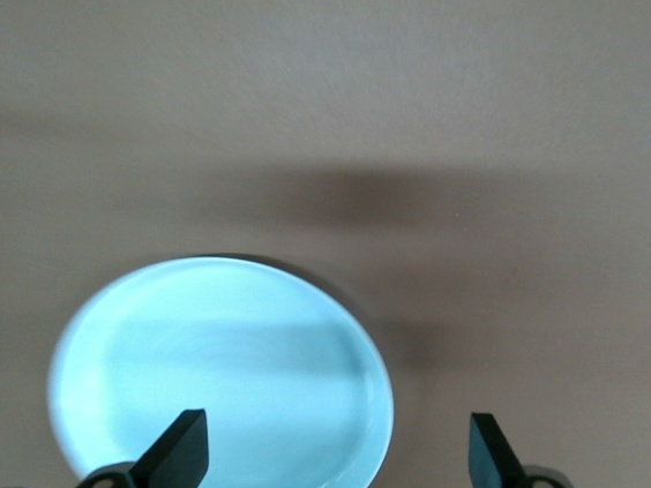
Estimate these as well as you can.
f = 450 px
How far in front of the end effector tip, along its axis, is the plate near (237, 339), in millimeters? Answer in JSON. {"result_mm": 89}
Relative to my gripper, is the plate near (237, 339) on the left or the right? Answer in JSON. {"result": "left"}
